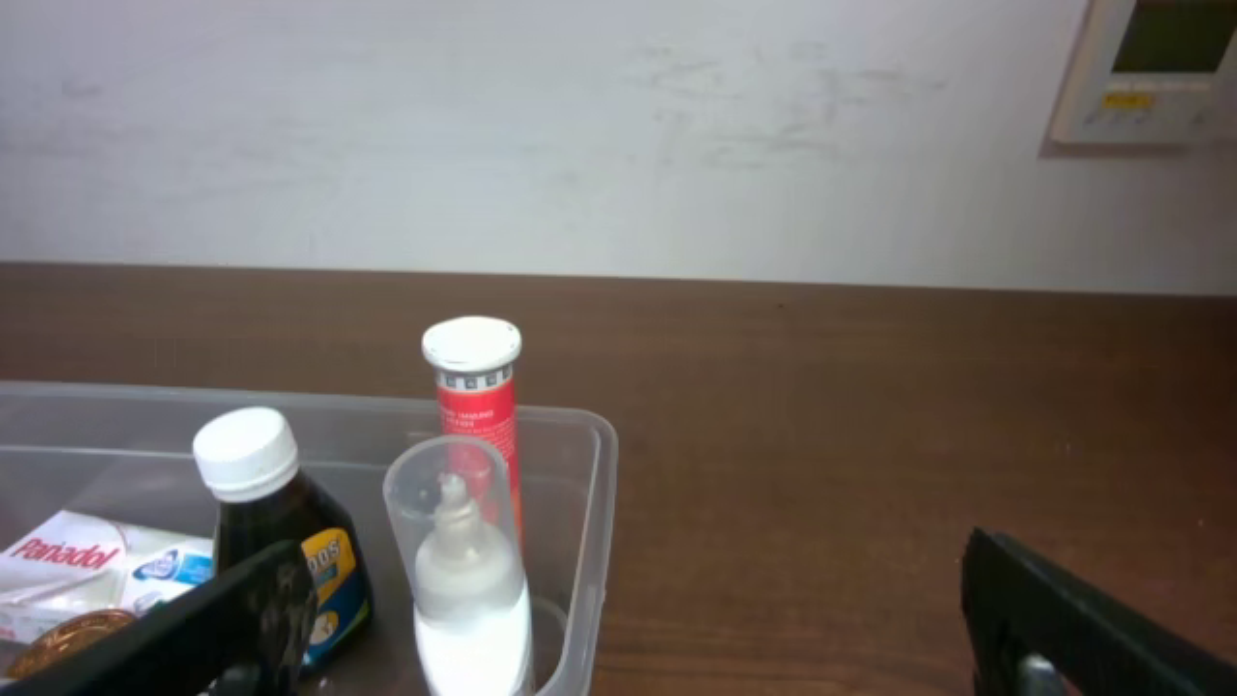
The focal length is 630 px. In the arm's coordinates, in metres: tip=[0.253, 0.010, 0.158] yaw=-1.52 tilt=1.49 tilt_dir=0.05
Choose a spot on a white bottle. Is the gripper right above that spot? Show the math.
White bottle: pixel (470, 586)
Where the gripper would land: below the picture
Error right in the picture ≈ -0.036 m
Error up in the picture ≈ 0.043 m
Picture right, in the arm's axes = (cos(yaw), sin(yaw)) = (cos(-1.52), sin(-1.52)) = (0.051, -0.999)
Picture up, in the arm's axes = (-sin(yaw), cos(yaw)) = (0.999, 0.051)
Move = error right * picture right + error up * picture up = -0.036 * (0.051, -0.999) + 0.043 * (0.999, 0.051) = (0.041, 0.038) m
Goal = tip + move = (0.253, 0.010) + (0.041, 0.038) = (0.294, 0.048) m
Distance to move = sqrt(0.041^2 + 0.038^2) = 0.056 m
Lined up (within 0.02 m)? 0.056 >= 0.02, so no
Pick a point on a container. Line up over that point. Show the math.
Container: pixel (97, 461)
Where the gripper would land: below the picture
Error right in the picture ≈ -0.248 m
Error up in the picture ≈ 0.166 m
Picture right, in the arm's axes = (cos(yaw), sin(yaw)) = (cos(-1.52), sin(-1.52)) = (0.051, -0.999)
Picture up, in the arm's axes = (-sin(yaw), cos(yaw)) = (0.999, 0.051)
Move = error right * picture right + error up * picture up = -0.248 * (0.051, -0.999) + 0.166 * (0.999, 0.051) = (0.153, 0.256) m
Goal = tip + move = (0.253, 0.010) + (0.153, 0.256) = (0.406, 0.266) m
Distance to move = sqrt(0.153^2 + 0.256^2) = 0.298 m
Lined up before moving (within 0.02 m)? 0.298 >= 0.02, so no
